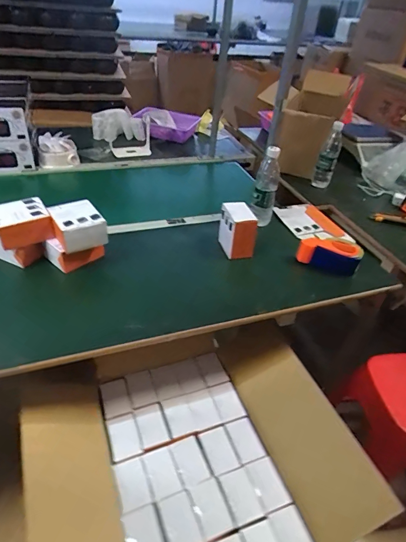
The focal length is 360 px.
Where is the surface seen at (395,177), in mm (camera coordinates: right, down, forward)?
(696, -337, 1306)

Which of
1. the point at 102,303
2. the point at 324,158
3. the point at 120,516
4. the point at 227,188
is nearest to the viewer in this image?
the point at 120,516

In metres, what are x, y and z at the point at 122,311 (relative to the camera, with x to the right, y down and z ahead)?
(-0.215, 0.108, 0.968)

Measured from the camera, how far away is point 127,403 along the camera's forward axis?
0.856m

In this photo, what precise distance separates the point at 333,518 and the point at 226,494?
20.3cm

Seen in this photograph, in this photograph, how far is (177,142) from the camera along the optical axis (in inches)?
57.58

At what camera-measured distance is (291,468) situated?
0.759 metres

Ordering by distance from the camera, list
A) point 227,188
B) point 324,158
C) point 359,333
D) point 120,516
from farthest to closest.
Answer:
1. point 359,333
2. point 227,188
3. point 324,158
4. point 120,516

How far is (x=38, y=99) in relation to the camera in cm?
170.3

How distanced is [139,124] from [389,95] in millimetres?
1032

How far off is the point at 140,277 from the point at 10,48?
4.764ft

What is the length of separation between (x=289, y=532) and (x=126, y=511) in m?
0.312

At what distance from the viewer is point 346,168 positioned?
1381mm

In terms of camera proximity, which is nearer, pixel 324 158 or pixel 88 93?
pixel 324 158

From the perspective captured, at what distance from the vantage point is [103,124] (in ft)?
4.563

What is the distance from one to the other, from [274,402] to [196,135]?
3.689 feet

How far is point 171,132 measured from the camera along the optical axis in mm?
1447

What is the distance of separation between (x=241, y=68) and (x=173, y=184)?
1.125 metres

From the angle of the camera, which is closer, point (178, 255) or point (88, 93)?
point (178, 255)

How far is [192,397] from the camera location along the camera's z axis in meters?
0.882

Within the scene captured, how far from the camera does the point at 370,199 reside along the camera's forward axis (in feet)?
4.177

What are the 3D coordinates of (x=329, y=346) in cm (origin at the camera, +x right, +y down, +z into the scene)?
(58.8, 34.8, 167.6)

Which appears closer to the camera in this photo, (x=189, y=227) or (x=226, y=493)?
(x=226, y=493)
